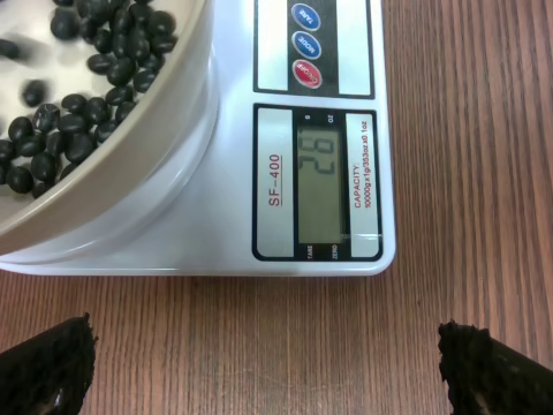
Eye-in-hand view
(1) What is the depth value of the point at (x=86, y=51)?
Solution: Close to 0.148 metres.
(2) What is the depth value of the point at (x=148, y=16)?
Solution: Close to 0.144 metres.
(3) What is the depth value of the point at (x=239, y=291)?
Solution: Close to 0.172 metres.
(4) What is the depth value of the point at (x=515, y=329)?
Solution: Close to 0.171 metres.
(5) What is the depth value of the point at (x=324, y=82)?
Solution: Close to 0.169 metres.
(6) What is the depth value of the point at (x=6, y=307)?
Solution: Close to 0.169 metres.
